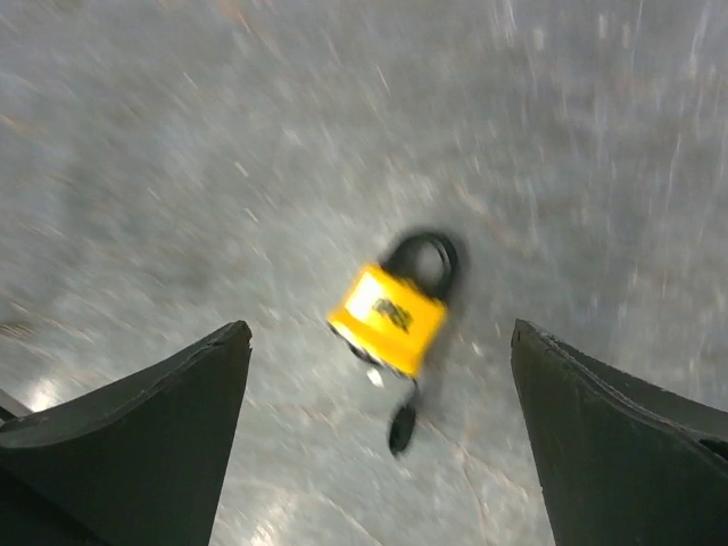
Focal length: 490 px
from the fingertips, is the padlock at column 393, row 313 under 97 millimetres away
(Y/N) Y.
